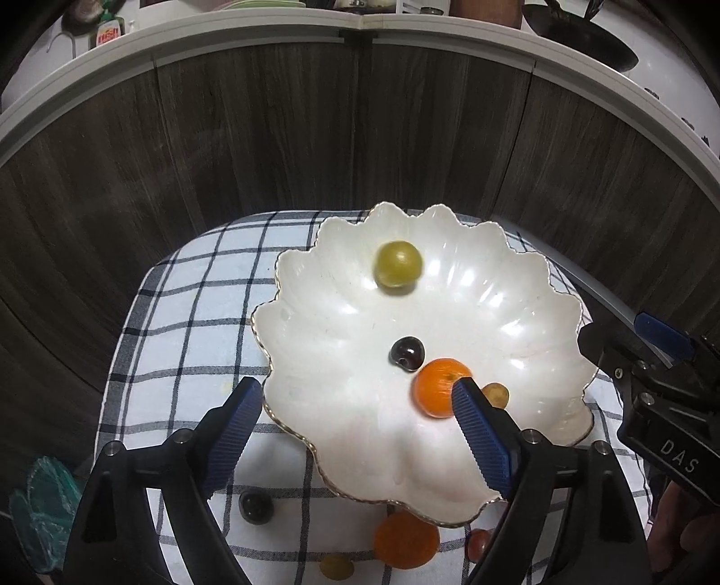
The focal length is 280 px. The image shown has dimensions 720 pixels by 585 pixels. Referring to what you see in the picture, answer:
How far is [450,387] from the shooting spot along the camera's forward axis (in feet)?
0.597

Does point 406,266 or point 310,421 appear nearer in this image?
point 310,421

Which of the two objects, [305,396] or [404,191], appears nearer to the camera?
[305,396]

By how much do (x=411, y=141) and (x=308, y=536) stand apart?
0.662m

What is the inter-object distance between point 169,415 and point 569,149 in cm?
64.6

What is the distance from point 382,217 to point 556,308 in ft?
0.655

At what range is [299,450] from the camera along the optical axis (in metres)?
0.187

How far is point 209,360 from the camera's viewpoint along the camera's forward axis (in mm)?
226

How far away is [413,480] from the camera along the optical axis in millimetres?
155

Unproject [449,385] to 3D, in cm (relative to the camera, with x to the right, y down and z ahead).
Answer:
(6.6, 5.6, 18.2)

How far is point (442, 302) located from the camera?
0.276 m

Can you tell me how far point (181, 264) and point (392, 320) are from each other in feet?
0.881

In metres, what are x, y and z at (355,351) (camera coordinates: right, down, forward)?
(-0.001, 0.040, 0.238)

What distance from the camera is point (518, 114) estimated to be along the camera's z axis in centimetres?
33.1

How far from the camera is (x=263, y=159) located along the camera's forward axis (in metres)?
0.468

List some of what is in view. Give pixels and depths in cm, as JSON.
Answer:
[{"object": "green fruit", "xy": [398, 263], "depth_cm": 24.4}, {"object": "white bowl", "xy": [531, 288], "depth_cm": 24.3}, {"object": "orange", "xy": [405, 540], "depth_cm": 12.1}]

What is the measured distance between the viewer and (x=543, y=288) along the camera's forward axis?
23.3 centimetres

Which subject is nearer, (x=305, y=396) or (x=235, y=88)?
(x=305, y=396)
